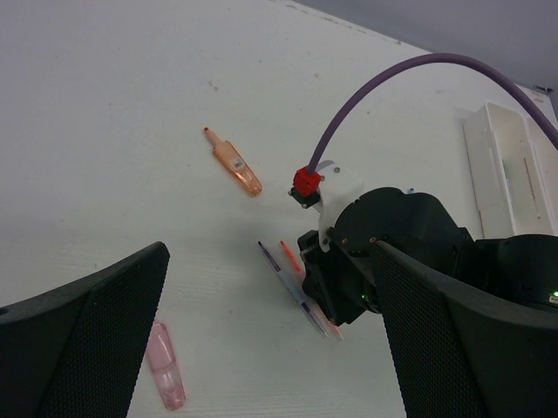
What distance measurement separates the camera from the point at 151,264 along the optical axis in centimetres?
13.3

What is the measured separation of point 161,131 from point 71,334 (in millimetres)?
393

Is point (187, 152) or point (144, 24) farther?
point (144, 24)

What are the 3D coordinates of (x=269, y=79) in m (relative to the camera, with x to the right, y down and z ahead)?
(-0.023, -0.206, 0.529)

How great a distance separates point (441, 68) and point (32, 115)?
2.362 feet

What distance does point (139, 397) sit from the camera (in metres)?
0.331

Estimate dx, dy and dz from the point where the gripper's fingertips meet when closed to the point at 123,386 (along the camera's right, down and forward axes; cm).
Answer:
(-4.4, 3.3, -3.9)

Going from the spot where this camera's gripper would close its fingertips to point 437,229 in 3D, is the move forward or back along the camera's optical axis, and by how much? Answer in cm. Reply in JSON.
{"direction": "forward", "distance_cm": 5.7}

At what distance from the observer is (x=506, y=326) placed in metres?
0.063

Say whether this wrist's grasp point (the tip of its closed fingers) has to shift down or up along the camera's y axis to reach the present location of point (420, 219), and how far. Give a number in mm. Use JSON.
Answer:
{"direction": "up", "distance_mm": 20}

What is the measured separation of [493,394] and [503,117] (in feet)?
2.377

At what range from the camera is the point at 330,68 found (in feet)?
1.926

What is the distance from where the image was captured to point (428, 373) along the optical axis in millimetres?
95

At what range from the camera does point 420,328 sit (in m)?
0.100

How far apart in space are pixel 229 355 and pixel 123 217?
0.644 ft

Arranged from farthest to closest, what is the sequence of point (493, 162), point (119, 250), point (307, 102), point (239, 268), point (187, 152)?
point (493, 162) > point (307, 102) > point (187, 152) > point (239, 268) > point (119, 250)

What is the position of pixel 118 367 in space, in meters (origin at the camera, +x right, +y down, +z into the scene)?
(-0.052, 0.049, 0.106)

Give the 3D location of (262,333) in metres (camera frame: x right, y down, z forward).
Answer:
(-0.025, 0.141, 0.395)

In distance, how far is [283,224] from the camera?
45.2 centimetres

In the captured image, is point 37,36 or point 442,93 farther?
point 442,93

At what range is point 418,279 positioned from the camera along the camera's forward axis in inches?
4.02

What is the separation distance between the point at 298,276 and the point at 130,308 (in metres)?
0.329

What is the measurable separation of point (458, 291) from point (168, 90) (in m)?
0.462

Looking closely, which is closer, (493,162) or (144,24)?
(144,24)

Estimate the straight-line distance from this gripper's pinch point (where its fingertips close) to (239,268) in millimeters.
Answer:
270

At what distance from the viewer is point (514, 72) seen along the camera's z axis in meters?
0.805

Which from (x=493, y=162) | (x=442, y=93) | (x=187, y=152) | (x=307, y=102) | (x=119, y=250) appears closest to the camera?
(x=119, y=250)
